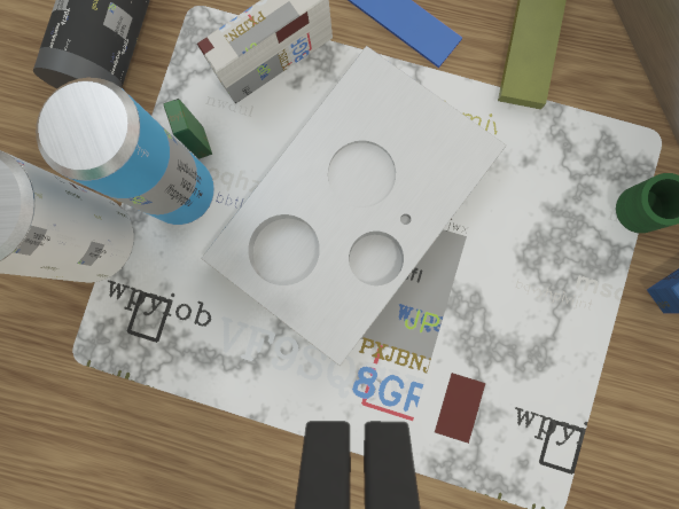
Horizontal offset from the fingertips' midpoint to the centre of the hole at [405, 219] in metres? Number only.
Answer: 0.100
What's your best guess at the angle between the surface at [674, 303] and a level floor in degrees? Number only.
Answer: 89
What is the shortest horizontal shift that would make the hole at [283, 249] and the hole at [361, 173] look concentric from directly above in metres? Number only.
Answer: 0.077
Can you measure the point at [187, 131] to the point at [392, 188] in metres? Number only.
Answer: 0.144
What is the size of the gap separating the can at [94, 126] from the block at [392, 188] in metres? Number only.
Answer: 0.026
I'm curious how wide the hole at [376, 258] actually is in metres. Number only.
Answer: 0.038
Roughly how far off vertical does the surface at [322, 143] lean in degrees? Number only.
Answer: 90
